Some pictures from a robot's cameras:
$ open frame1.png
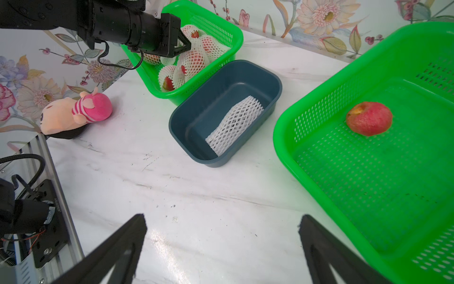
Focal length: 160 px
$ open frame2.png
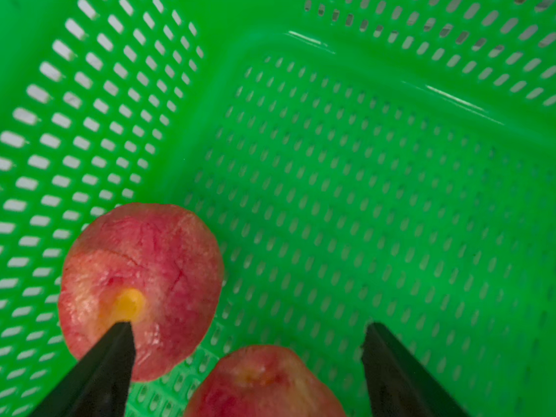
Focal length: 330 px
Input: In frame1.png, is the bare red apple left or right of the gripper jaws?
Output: right
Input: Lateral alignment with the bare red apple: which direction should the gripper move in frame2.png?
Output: left
